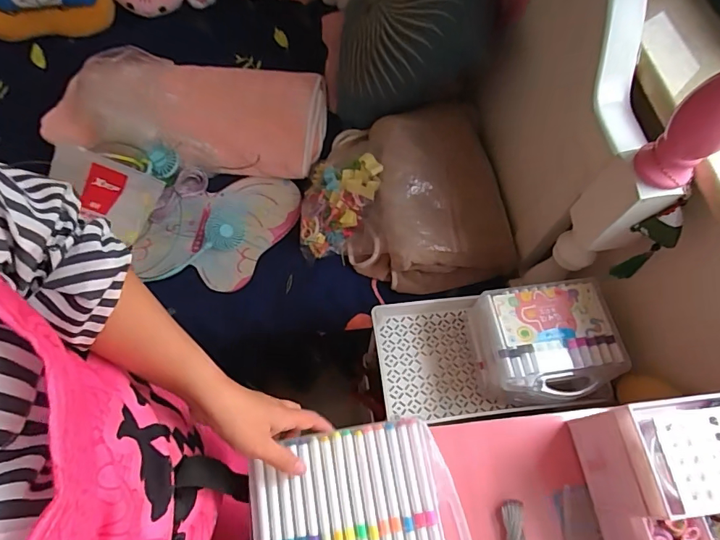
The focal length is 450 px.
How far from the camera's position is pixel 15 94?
112.3 cm

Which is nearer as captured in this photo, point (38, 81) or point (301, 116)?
point (301, 116)

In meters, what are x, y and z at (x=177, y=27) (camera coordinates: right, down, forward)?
(-0.478, -0.635, 1.177)

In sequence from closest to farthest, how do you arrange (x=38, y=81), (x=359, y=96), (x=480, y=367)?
(x=480, y=367)
(x=359, y=96)
(x=38, y=81)

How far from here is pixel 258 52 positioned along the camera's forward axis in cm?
117.6

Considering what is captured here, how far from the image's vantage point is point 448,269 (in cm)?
85.9

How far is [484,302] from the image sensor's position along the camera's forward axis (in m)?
0.666

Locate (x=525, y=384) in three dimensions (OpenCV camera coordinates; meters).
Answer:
(0.230, 0.158, 0.623)

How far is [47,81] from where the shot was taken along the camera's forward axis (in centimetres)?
112.5

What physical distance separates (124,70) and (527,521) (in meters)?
1.015

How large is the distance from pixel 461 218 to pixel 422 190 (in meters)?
0.092

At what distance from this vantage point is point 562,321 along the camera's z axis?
652mm

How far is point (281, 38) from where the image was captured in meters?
1.154

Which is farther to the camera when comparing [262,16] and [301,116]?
[262,16]

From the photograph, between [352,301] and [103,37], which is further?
[103,37]

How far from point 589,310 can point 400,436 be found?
367mm

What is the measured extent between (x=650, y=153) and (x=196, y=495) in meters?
0.605

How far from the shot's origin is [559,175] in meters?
0.823

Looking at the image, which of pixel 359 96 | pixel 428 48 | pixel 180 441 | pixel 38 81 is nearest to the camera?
pixel 180 441

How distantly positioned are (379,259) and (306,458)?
451mm

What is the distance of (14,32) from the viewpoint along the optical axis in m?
1.124

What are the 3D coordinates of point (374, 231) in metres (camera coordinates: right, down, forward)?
(0.028, -0.077, 0.893)

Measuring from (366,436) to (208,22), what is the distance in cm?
116.4
